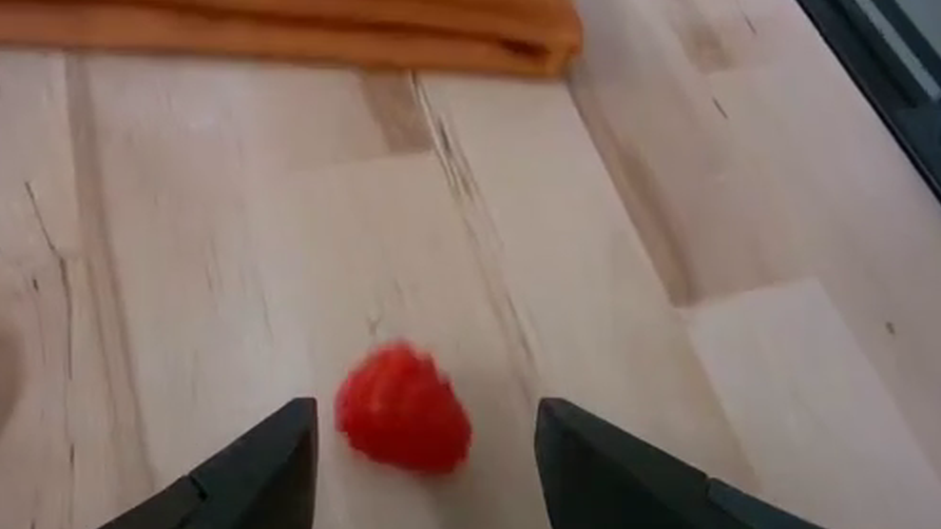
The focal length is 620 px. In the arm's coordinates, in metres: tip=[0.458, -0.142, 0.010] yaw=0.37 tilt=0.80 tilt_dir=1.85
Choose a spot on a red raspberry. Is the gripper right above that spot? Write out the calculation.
Red raspberry: at (402, 419)
Where the gripper would land: (428, 447)
Gap right in the image ≈ -0.005 m
Gap up in the image ≈ 0.005 m
Image right, in the arm's axes = (cos(yaw), sin(yaw)) = (cos(0.37), sin(0.37)) = (0.932, 0.362)
Image up, in the arm's axes = (-sin(yaw), cos(yaw)) = (-0.362, 0.932)
Move = gap right · image right + gap up · image up = -0.005 · (0.932, 0.362) + 0.005 · (-0.362, 0.932) = (-0.006, 0.003) m
New position = tip + move = (0.458, -0.142) + (-0.006, 0.003) = (0.452, -0.139) m
Distance to move = √((-0.006)² + 0.003²) = 0.007 m
Lined up (within 0.02 m)? 0.007 < 0.02, so yes
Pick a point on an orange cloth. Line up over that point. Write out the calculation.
Orange cloth: at (495, 23)
Where the gripper would land: (428, 447)
Gap right in the image ≈ 0.022 m
Gap up in the image ≈ 0.117 m
Image right, in the arm's axes = (cos(yaw), sin(yaw)) = (cos(0.37), sin(0.37)) = (0.932, 0.362)
Image up, in the arm's axes = (-sin(yaw), cos(yaw)) = (-0.362, 0.932)
Move = gap right · image right + gap up · image up = 0.022 · (0.932, 0.362) + 0.117 · (-0.362, 0.932) = (-0.022, 0.117) m
New position = tip + move = (0.458, -0.142) + (-0.022, 0.117) = (0.436, -0.025) m
Distance to move = √((-0.022)² + 0.117²) = 0.119 m
Already lined up (within 0.02 m)? 0.119 ≥ 0.02, so no
